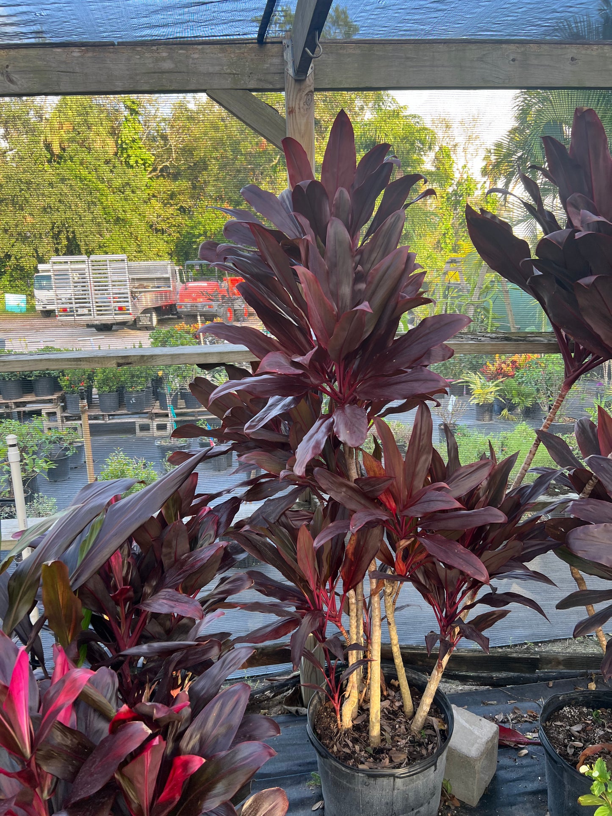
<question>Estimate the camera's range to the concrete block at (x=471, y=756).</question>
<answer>roughly 66.6 inches</answer>
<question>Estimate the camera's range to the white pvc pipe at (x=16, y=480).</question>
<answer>roughly 77.3 inches</answer>
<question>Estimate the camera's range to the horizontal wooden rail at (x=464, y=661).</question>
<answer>roughly 87.0 inches</answer>
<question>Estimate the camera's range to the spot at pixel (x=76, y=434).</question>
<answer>roughly 79.3 inches</answer>
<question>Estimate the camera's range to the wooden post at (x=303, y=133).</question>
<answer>roughly 75.9 inches</answer>
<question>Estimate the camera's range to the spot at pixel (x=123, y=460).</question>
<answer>roughly 81.1 inches</answer>
